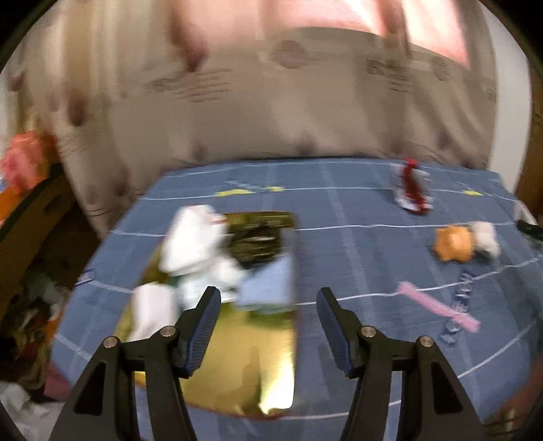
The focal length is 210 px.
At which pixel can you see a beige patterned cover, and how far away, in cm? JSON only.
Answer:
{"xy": [272, 112], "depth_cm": 43.8}

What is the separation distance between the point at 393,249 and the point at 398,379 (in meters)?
0.180

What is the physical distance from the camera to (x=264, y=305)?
196 millimetres

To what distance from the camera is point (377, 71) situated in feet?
1.121

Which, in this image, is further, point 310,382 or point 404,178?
point 404,178

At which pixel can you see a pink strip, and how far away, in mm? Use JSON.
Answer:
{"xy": [438, 307], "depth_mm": 177}

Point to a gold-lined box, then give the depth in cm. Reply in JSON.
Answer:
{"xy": [237, 356], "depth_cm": 18.2}

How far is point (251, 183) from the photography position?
44.8 cm

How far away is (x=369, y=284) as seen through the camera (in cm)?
22.2

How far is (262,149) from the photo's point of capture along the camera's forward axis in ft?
1.657

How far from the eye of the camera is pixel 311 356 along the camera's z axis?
173 millimetres

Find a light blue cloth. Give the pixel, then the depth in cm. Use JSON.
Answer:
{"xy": [267, 282], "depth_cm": 20.5}

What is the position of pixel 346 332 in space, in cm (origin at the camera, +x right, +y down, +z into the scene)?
(3.2, 4.0, 7.3)

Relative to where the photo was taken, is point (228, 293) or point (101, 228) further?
point (101, 228)

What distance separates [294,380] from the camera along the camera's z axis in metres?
0.157

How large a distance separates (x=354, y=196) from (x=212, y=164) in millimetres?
394

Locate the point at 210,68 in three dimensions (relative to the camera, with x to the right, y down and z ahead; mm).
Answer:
(-130, -376, 347)

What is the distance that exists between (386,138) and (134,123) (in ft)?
2.308

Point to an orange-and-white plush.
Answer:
[465, 241]

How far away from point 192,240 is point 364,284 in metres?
0.204

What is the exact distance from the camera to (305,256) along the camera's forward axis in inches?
10.81

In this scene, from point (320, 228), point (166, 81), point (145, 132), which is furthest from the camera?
point (145, 132)
